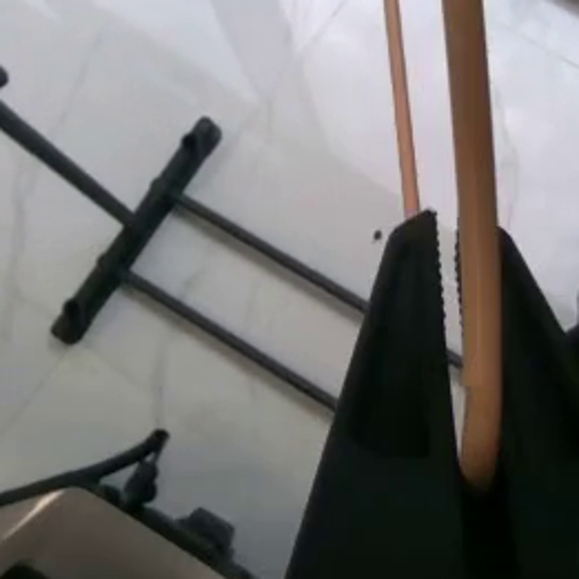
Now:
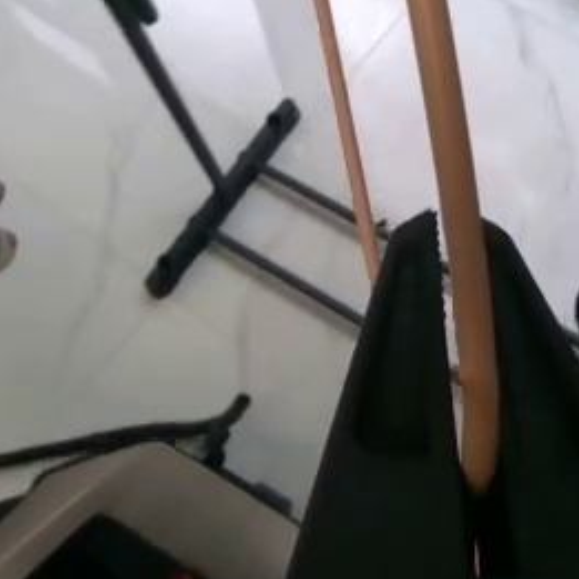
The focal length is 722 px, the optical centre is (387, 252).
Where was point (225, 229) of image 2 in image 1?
[137, 269]
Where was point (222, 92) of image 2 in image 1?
[132, 110]
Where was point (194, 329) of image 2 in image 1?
[107, 379]
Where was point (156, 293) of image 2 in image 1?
[66, 340]
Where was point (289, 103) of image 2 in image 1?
[207, 122]
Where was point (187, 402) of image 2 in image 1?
[100, 453]
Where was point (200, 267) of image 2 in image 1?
[112, 310]
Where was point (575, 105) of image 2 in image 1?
[522, 122]
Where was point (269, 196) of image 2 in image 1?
[186, 228]
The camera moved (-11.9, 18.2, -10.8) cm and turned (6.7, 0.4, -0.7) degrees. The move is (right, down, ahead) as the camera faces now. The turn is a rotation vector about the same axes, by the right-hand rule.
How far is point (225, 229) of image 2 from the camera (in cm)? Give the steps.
Match in image 1: (137, 269)
Lens distortion: small
Without the rotation = (137, 269) rotated by (-6.7, -0.4, 0.7) degrees = (128, 351)
Shift in y = 351 − 229 = 122 px
Pixels from centre = 351 − 252 = 99 px
Depth = (focal length × move down − pixels from centre × move ahead) / shift = (722 × 18.2 − 99 × (-10.8)) / 122 = (13140.4 − (-1069.2)) / 122 = 14209.6 / 122 = 116.5 cm
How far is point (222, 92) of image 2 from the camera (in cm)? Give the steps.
Match in image 1: (132, 110)
Lens distortion: small
Without the rotation = (132, 110) rotated by (-6.7, -0.4, 0.7) degrees = (132, 193)
Shift in y = 193 − 92 = 101 px
Pixels from centre = 193 − 252 = -59 px
Depth = (focal length × move down − pixels from centre × move ahead) / shift = (722 × 18.2 − (-59) × (-10.8)) / 101 = (13140.4 − 637.2) / 101 = 12503.2 / 101 = 123.8 cm
